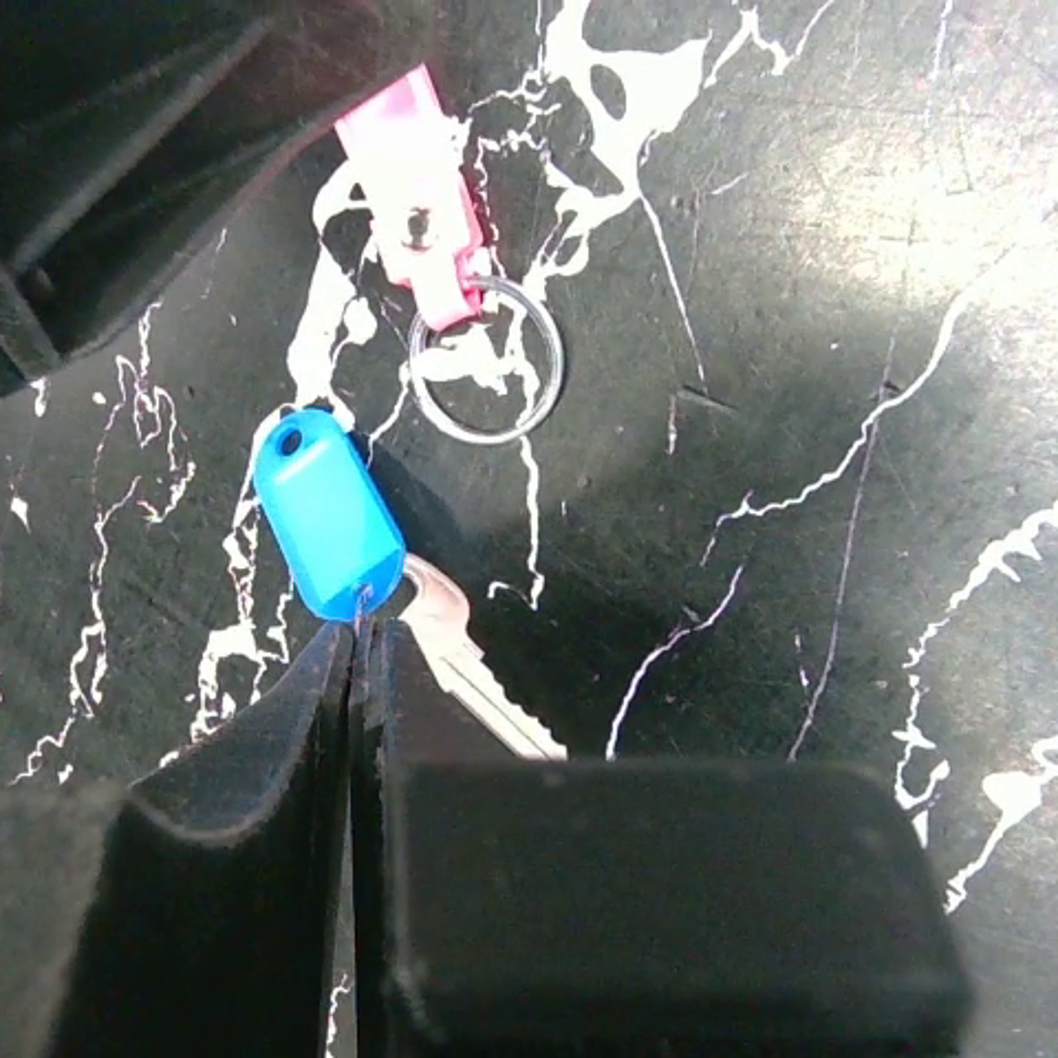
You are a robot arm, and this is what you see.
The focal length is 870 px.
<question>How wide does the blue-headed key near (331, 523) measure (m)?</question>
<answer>Approximately 0.023 meters.</answer>
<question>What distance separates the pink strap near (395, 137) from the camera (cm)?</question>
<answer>Approximately 15.6 centimeters.</answer>
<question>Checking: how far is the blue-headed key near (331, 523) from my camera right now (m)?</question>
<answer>Approximately 0.164 meters.</answer>
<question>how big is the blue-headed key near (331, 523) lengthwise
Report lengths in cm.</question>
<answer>Approximately 4.2 centimeters.</answer>
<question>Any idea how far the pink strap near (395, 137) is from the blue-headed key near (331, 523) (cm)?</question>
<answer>Approximately 7.1 centimeters.</answer>
